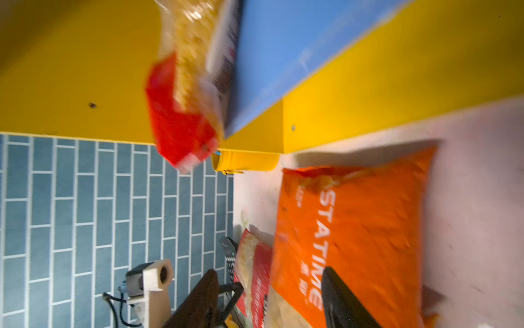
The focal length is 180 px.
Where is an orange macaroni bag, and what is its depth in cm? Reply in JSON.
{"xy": [348, 221], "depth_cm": 15.8}
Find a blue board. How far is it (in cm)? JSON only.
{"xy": [293, 33], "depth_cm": 8.4}
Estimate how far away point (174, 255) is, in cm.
59.8
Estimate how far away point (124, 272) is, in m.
0.538
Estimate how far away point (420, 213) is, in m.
0.138
